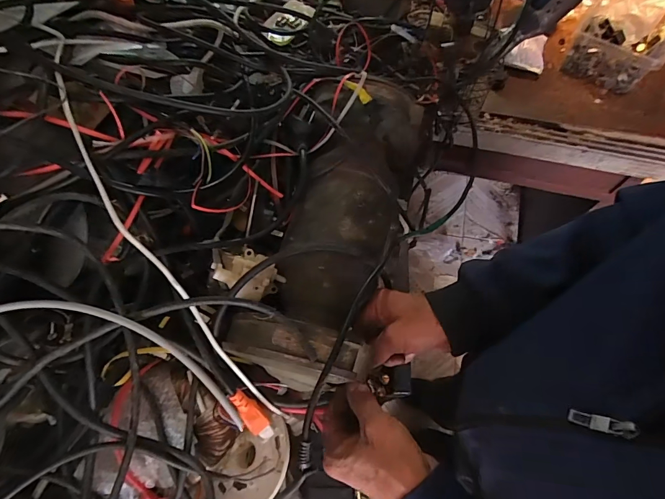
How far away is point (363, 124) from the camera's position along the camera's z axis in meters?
0.497

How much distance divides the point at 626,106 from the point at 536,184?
228 millimetres

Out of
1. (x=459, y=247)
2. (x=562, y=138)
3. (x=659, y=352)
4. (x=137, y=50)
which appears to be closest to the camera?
(x=659, y=352)

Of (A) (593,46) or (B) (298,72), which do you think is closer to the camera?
(B) (298,72)

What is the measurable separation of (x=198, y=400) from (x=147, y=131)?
0.884 feet

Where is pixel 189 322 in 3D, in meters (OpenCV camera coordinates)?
(-0.146, 0.075, 0.389)

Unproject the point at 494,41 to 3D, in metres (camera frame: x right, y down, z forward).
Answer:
(0.269, -0.345, 0.634)

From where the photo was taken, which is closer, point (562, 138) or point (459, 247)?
point (562, 138)

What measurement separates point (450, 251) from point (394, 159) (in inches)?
41.41

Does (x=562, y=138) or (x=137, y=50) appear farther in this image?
(x=562, y=138)

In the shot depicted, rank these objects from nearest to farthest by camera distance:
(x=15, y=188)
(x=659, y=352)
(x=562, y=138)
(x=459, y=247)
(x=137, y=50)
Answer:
(x=659, y=352), (x=15, y=188), (x=137, y=50), (x=562, y=138), (x=459, y=247)

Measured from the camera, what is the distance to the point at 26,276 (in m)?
0.337

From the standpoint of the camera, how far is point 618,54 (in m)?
0.775

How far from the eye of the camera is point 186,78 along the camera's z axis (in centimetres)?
50.9

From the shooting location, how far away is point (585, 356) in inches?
10.29

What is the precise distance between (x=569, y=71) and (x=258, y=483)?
3.141 feet

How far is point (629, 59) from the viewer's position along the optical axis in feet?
2.534

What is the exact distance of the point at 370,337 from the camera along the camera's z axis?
0.406 m

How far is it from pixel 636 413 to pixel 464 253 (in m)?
1.376

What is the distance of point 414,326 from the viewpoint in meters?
0.371

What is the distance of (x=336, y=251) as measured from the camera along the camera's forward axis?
396 millimetres

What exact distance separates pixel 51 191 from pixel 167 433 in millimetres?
253

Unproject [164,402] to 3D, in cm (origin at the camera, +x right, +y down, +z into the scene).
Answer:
(-16.9, 15.3, 38.1)
